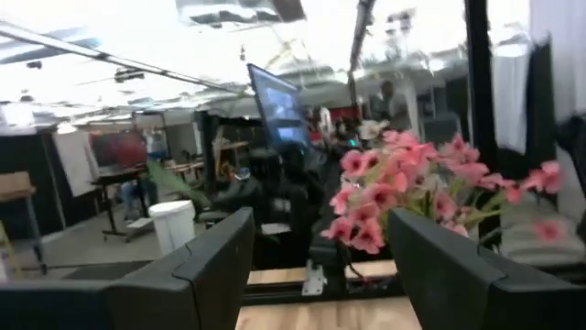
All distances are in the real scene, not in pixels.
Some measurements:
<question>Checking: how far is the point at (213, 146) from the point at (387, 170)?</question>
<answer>100.2 cm</answer>
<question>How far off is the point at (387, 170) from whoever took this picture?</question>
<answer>It's roughly 26.5 cm from the lens.</answer>
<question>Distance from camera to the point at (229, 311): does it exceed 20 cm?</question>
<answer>No.</answer>
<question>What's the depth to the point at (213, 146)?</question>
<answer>Around 117.6 cm.</answer>
